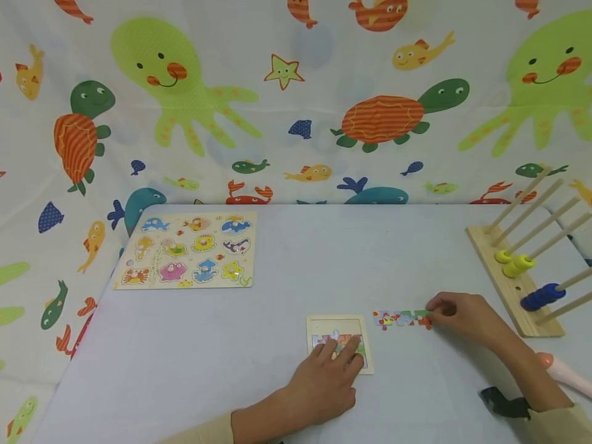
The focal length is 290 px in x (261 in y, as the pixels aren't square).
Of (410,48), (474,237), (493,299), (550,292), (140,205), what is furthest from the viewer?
(140,205)

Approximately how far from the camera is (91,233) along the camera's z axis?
0.538m

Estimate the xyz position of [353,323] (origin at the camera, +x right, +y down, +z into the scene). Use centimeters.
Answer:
(10.7, 21.0, 54.4)

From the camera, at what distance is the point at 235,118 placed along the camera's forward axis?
21.49 inches

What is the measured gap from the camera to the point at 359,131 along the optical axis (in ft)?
1.850

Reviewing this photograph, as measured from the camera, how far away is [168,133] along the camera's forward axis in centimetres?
57.6

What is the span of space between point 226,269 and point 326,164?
333 millimetres

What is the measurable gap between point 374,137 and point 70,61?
1.772 feet

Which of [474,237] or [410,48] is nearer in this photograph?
[410,48]

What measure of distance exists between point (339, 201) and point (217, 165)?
31.9 centimetres

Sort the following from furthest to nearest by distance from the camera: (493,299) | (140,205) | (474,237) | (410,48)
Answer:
(140,205)
(474,237)
(493,299)
(410,48)

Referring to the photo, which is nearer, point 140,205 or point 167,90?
point 167,90

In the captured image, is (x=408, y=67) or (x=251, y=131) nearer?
(x=408, y=67)

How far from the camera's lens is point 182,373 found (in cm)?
48.9

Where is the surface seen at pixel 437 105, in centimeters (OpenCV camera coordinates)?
(24.9, -22.8, 52.3)

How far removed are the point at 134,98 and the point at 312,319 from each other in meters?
0.558

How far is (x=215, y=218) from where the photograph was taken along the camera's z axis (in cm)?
71.5

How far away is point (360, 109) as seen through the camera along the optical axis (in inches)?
20.64

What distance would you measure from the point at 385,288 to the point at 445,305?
0.346 feet

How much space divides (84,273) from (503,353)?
717 mm

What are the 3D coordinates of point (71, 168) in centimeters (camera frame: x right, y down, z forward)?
(-38.5, -10.1, 47.8)

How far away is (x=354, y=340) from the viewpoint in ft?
1.673

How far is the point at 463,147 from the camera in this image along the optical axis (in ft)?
1.981
